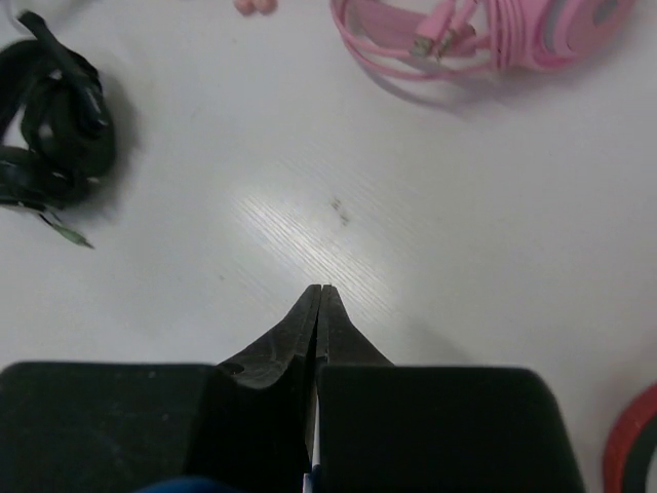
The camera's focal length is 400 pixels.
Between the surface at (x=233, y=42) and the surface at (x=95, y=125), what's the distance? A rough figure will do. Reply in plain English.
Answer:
It's about 15 centimeters.
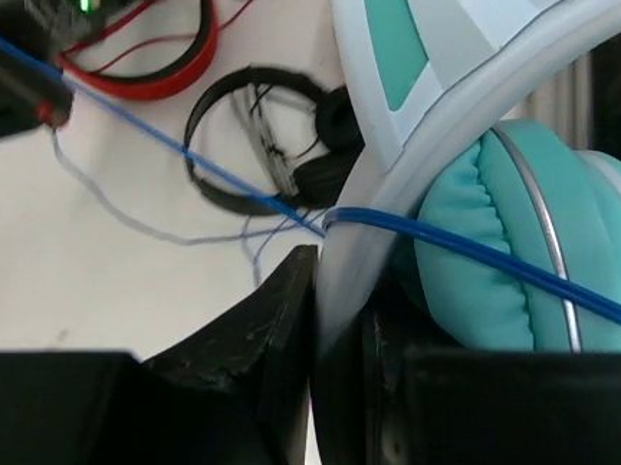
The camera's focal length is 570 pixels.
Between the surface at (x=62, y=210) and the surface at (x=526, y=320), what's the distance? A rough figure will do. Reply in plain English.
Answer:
It's about 53 centimeters.
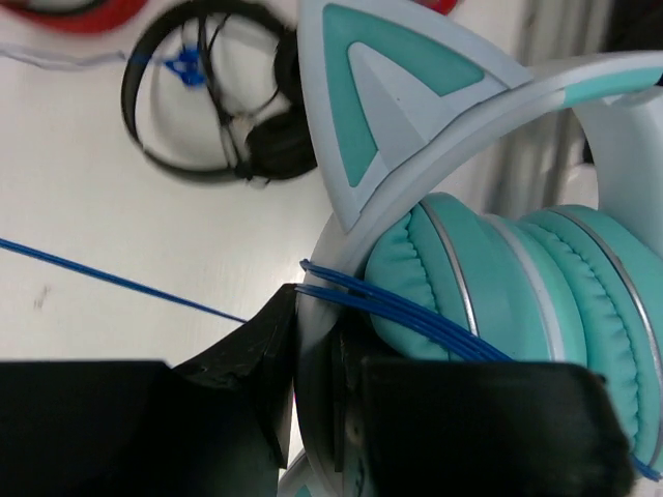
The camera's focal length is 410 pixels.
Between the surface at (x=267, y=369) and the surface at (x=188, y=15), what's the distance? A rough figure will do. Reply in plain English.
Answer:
It's about 36 centimeters.
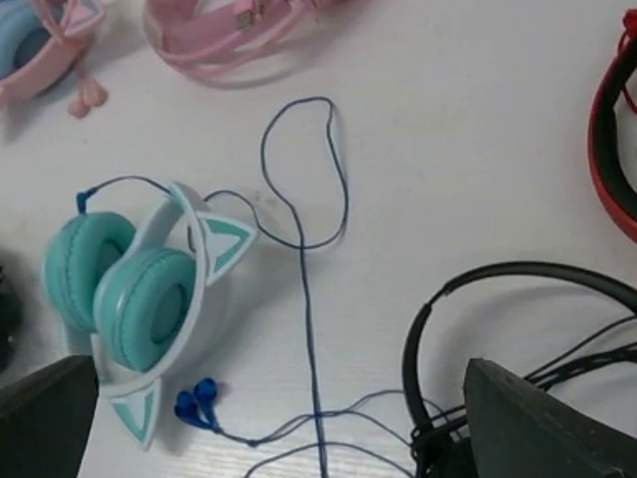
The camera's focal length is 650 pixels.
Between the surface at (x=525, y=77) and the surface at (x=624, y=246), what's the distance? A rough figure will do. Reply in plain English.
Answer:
It's about 14 centimeters.
